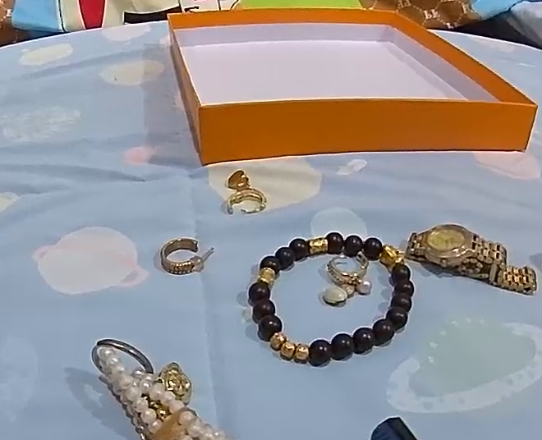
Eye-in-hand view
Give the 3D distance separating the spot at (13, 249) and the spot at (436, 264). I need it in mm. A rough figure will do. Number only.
183
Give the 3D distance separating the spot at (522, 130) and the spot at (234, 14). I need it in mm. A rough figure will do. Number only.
251
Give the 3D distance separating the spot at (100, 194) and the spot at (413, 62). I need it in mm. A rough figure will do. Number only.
291
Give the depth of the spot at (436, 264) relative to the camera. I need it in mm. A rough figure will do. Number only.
205
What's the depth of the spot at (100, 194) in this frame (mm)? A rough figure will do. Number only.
235
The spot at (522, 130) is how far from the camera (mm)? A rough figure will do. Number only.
285
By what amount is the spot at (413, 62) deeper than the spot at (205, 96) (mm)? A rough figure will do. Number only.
79
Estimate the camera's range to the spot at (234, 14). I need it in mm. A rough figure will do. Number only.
408
